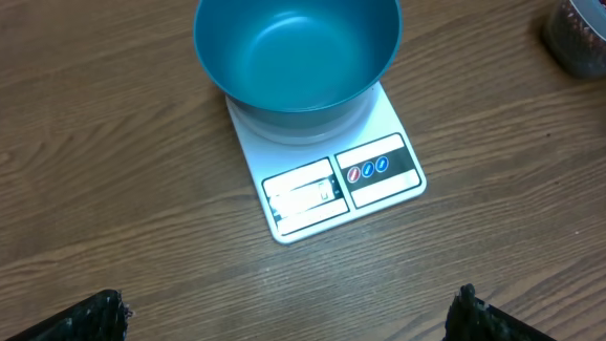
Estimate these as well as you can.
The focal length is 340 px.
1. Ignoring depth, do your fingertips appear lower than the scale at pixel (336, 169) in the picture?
Yes.
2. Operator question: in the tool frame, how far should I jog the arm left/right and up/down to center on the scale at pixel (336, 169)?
Right by 4.2 cm; down by 5.1 cm.
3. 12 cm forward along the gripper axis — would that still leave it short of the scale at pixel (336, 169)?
Yes.
